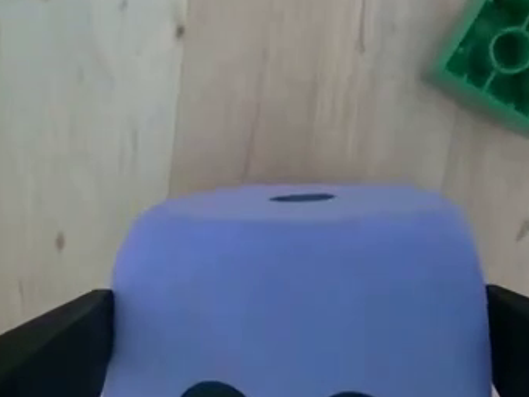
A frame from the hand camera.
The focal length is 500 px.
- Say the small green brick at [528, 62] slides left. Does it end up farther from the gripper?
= No.
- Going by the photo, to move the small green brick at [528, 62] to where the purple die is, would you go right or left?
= left
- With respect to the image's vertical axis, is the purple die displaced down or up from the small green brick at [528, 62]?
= down
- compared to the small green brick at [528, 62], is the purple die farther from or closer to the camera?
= closer
